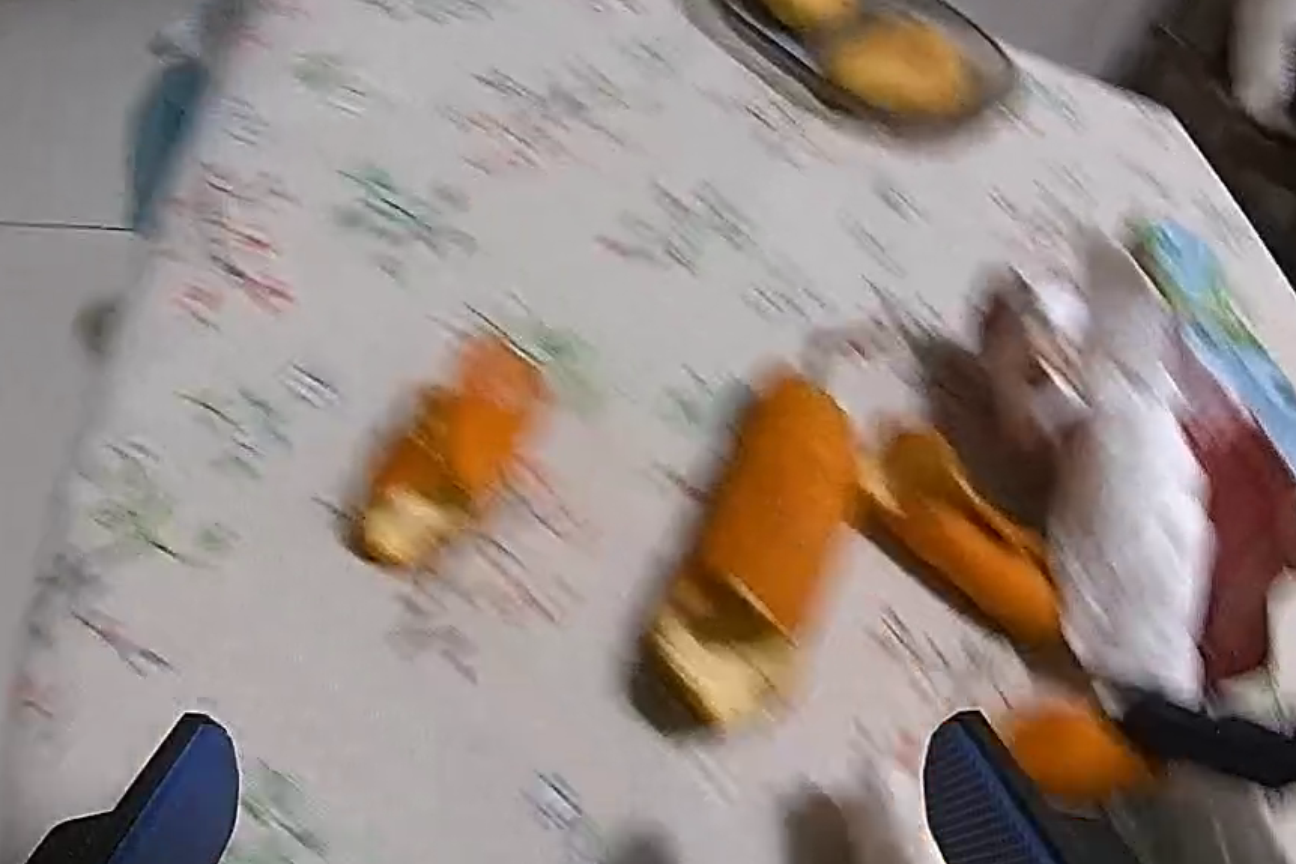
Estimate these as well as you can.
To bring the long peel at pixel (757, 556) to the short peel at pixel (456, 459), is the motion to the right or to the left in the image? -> Left.
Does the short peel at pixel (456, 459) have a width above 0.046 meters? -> No.
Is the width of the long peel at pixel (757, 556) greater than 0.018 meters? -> Yes.
